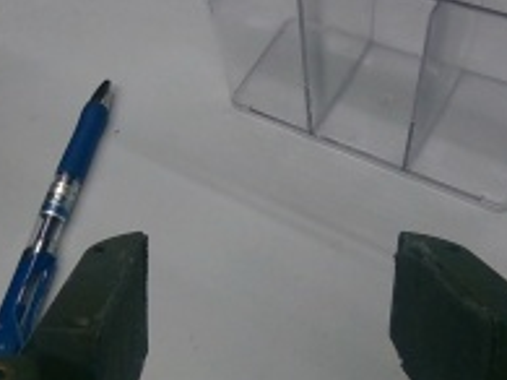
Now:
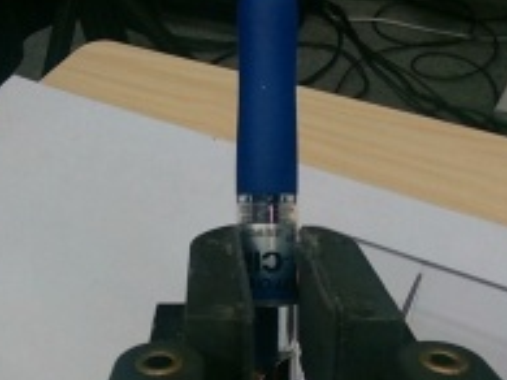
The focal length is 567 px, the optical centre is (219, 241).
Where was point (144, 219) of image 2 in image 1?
out of view
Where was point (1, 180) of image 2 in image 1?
out of view
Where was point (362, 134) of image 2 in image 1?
out of view
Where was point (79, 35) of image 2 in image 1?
out of view
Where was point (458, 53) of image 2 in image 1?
out of view
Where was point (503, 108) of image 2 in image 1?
out of view
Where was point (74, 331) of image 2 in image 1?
[64, 7]
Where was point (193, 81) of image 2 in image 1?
out of view
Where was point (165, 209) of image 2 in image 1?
out of view
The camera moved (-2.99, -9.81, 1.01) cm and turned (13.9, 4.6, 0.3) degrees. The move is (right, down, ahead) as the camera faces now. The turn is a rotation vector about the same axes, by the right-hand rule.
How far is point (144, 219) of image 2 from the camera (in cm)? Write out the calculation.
In image 1: out of view, so can't triangulate
Depth by eye ≈ 35.0 cm
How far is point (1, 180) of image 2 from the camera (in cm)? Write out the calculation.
In image 1: out of view, so can't triangulate
Depth by eye ≈ 39.1 cm
